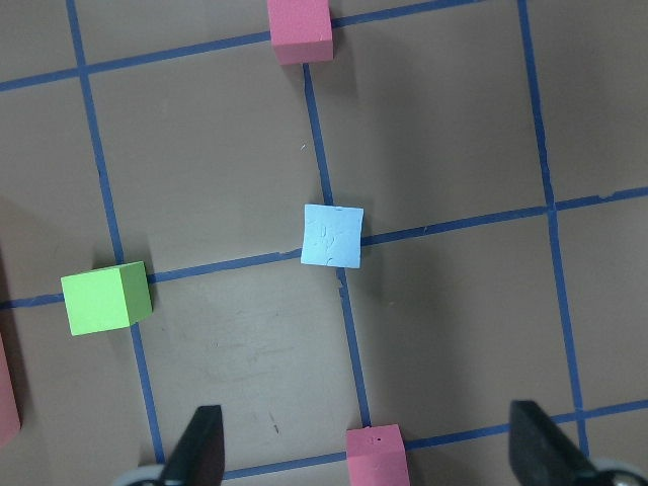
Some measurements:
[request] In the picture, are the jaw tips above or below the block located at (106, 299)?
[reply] below
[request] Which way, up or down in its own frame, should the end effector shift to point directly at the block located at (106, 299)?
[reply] down
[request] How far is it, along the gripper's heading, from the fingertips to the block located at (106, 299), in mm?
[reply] approx. 306 mm
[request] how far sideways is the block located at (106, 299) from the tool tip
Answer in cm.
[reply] 23.5 cm left
